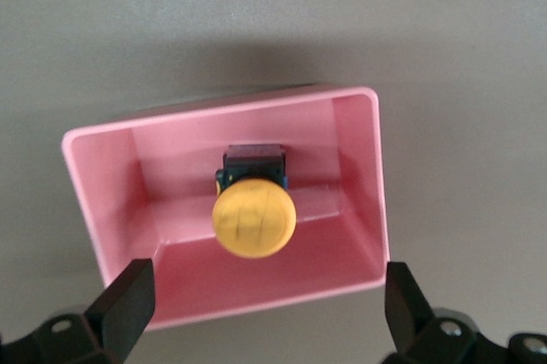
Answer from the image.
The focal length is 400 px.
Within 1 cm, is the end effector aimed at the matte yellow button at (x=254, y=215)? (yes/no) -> No.
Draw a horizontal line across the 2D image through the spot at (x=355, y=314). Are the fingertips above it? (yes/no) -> Yes.
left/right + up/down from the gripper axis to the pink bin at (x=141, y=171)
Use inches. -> Left by 3.5 in / up by 0.9 in.
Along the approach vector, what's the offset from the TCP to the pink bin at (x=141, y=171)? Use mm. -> 87 mm.
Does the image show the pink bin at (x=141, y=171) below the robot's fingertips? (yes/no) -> No.
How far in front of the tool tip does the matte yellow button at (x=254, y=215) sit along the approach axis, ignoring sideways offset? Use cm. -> 1.8 cm.
